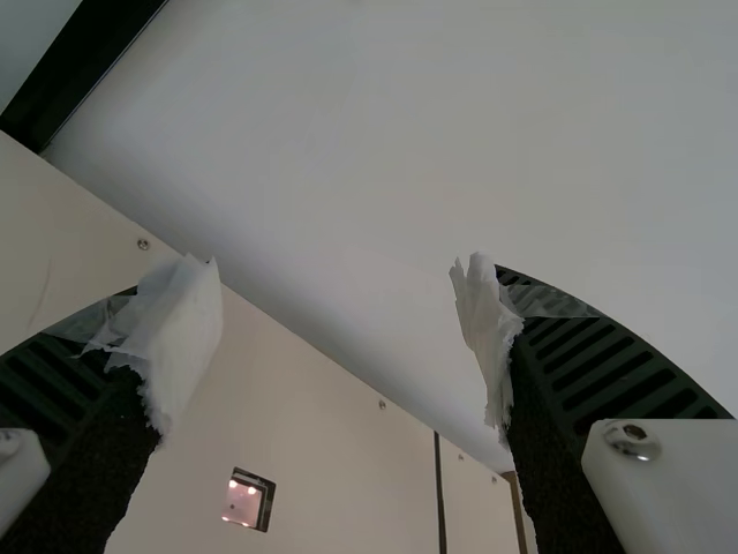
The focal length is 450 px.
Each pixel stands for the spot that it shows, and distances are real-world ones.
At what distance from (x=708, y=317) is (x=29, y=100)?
84.9 cm

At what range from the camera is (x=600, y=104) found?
1.427 feet

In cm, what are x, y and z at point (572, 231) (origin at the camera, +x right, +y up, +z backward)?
(24.5, 4.6, -54.0)

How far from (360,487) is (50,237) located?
0.486 meters

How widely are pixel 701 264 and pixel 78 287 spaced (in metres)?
0.712

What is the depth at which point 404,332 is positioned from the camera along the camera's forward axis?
692 millimetres

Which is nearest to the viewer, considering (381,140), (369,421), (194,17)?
(194,17)

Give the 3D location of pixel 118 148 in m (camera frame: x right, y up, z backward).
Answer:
(-0.279, 0.135, -0.497)

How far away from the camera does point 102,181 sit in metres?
0.525

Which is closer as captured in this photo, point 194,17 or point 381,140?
point 194,17

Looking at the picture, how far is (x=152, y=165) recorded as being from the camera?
1.672 ft

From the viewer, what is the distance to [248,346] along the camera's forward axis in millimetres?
572

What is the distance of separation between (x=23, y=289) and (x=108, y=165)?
0.179 meters

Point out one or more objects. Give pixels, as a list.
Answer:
- lit scanner window (245, 502)

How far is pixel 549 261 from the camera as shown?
574 millimetres

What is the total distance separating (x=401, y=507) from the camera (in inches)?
26.37

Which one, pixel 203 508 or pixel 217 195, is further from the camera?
pixel 217 195

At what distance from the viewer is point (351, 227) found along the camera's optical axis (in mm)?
558
